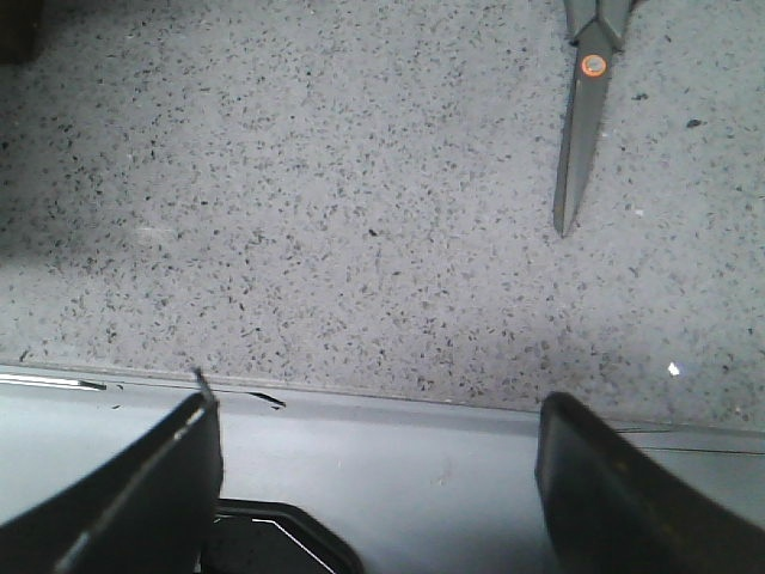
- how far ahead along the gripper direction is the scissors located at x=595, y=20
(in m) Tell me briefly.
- About 0.198 m along the axis.
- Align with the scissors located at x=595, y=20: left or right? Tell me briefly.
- Right, I think.
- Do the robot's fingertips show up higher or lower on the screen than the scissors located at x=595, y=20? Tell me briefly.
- In the picture, the robot's fingertips appear lower than the scissors located at x=595, y=20.
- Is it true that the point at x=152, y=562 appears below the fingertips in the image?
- Yes.
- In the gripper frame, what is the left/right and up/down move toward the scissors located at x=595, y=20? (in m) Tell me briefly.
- You'd move 0.099 m right and 0.085 m up.
